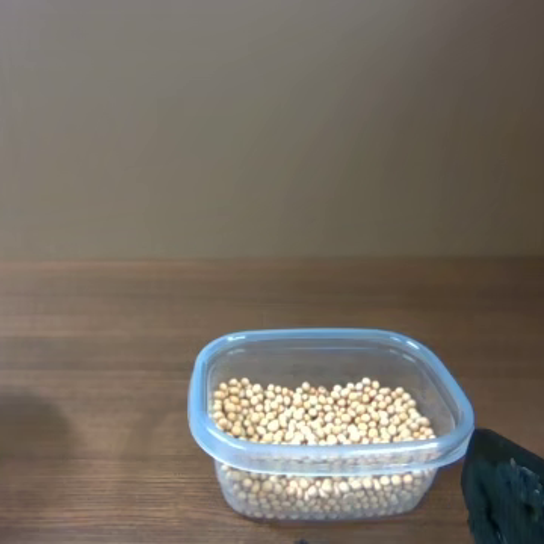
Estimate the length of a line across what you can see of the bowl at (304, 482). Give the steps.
True span ≈ 15.3 cm
Opposite edges: (189, 424), (473, 424)
Span in the image = 473 - 189 = 284 px
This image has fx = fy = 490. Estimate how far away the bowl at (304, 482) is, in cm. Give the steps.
Depth = focal length · true span / span in the image = 490 · 15.3 / 284 = 26.4 cm
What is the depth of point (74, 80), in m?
0.54
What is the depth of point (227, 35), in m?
0.53
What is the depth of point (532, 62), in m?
0.55
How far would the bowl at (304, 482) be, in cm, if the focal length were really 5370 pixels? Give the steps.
Depth = focal length · true span / span in the image = 5370 · 15.3 / 284 = 289.3 cm
